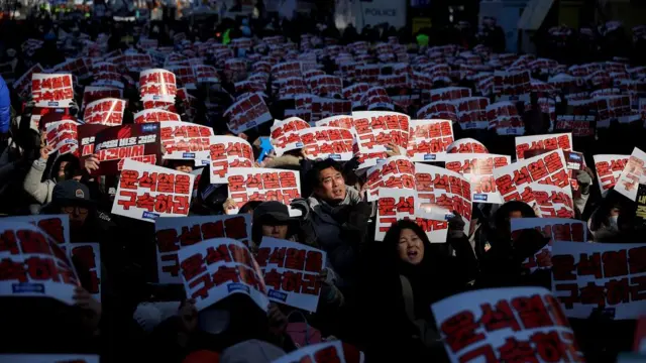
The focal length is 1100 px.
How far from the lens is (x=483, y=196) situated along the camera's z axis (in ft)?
30.9

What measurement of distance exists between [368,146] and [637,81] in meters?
12.0

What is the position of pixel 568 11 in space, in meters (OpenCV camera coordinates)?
(9.48, -6.56, 42.53)

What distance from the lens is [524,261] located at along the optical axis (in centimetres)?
702

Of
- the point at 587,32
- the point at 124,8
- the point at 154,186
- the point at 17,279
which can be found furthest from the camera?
the point at 124,8

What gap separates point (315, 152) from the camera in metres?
11.5

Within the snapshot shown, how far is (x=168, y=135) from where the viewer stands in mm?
10820

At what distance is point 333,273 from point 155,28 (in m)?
42.2

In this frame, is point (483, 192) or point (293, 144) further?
point (293, 144)

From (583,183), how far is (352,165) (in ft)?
6.86

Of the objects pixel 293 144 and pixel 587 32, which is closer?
pixel 293 144

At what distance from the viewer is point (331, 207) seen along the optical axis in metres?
7.98

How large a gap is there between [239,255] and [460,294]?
1.40m

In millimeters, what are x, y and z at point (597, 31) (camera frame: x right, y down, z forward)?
(9637, -5271, 38781)

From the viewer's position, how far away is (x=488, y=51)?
34.6 metres

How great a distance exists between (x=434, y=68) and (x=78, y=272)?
65.0 feet

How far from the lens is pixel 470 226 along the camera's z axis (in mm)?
8938

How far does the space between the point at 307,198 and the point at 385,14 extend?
40.8 metres

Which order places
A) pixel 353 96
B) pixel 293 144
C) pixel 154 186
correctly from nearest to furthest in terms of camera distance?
pixel 154 186, pixel 293 144, pixel 353 96

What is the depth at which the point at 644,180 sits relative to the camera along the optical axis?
31.5ft

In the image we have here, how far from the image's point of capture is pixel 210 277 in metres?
5.30

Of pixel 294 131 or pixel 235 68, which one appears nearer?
pixel 294 131

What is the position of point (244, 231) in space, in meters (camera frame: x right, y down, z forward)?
(-0.48, 0.31, 6.77)
